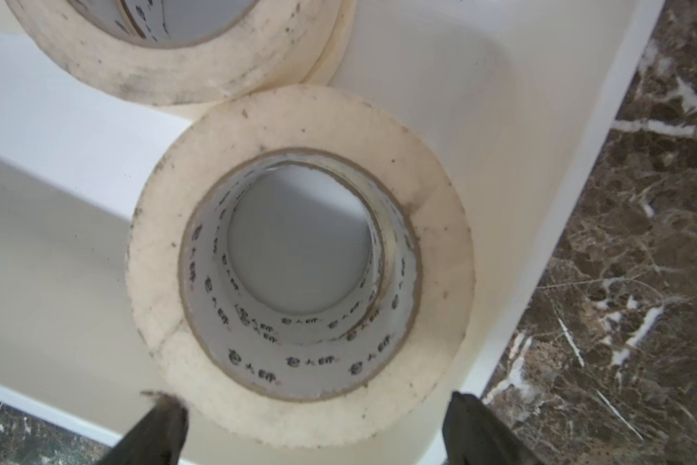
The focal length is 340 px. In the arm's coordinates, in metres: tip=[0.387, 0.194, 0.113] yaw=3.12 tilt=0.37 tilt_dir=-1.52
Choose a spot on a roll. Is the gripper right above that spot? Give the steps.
Roll: pixel (314, 378)
Where the gripper would land: (324, 297)
Error right in the picture ~ -0.003 m
Error up in the picture ~ -0.008 m
Picture right, in the arm's axes = (cos(yaw), sin(yaw)) = (cos(3.12), sin(3.12)) = (-1.000, 0.022)
Picture up, in the arm's axes = (-sin(yaw), cos(yaw)) = (-0.022, -1.000)
Move = error right * picture right + error up * picture up = -0.003 * (-1.000, 0.022) + (-0.008) * (-0.022, -1.000) = (0.003, 0.008) m
Target = tip + move = (0.387, 0.194) + (0.003, 0.008) = (0.390, 0.202) m
Length of the move = sqrt(0.003**2 + 0.008**2) = 0.009 m
Lined up (within 0.02 m)? 0.009 < 0.02, so yes
